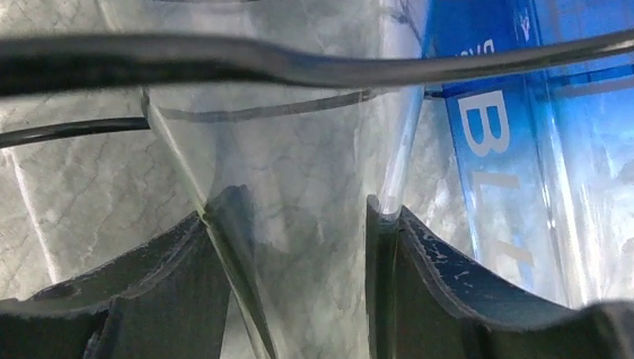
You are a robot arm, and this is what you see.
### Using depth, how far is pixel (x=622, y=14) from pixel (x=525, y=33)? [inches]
About 1.1 in.

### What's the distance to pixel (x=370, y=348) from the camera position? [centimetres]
Looks like 13.1 cm.

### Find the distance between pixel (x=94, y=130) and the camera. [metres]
Approximately 0.136 m.

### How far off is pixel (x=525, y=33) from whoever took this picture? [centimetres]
The depth is 12.7 cm.

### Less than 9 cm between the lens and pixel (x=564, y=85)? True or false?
False

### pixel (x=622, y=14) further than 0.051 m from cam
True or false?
True

